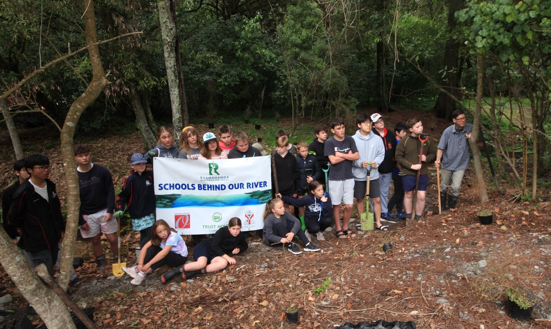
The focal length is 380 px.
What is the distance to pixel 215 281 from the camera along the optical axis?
16.2 ft

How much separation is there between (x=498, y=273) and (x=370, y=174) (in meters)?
2.36

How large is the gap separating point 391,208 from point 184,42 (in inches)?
337

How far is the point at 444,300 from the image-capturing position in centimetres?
404

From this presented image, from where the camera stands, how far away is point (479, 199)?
266 inches

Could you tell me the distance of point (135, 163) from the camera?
537 centimetres

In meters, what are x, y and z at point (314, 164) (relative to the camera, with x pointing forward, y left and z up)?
(6.14, -0.64, 0.00)

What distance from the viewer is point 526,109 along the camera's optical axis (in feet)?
38.2

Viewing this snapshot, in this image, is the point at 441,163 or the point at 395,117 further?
the point at 395,117

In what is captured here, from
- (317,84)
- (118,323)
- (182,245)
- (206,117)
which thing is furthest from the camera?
(206,117)

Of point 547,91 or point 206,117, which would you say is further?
point 206,117

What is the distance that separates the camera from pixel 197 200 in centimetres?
595

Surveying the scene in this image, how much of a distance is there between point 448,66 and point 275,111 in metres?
8.66

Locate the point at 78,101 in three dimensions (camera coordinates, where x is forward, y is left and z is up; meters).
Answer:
(3.66, 1.92, 0.61)

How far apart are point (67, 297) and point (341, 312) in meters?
2.71

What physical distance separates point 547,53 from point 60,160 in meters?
12.3

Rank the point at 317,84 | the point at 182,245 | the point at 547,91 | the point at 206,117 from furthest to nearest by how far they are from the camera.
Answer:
the point at 206,117
the point at 317,84
the point at 547,91
the point at 182,245

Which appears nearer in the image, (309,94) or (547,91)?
(547,91)

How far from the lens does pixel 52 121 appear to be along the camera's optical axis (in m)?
3.18

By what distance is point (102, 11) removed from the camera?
9.82m

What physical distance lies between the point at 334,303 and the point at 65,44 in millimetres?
9977

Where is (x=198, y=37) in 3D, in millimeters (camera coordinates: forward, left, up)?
(17266, 3522, 5843)

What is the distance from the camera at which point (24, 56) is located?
9992mm
